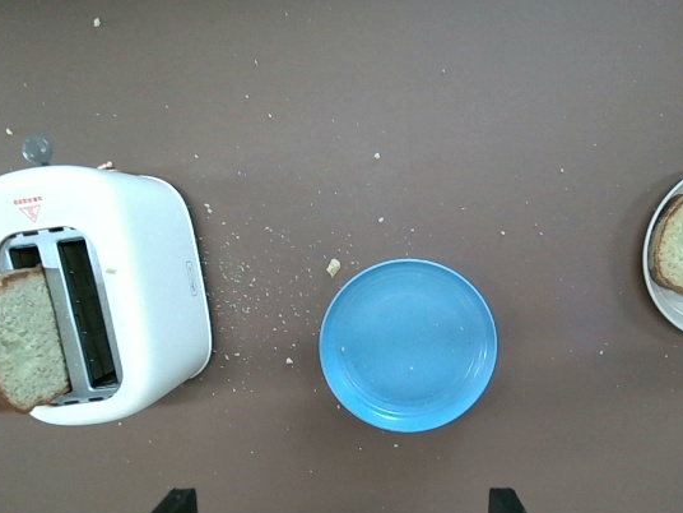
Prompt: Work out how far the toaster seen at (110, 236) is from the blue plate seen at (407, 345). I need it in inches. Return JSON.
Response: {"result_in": 12.5}

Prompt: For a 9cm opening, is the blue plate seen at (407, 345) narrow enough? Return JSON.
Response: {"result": false}

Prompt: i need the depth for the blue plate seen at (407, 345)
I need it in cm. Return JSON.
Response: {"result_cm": 56.7}

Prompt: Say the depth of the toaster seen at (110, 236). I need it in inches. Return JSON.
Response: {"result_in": 15.8}

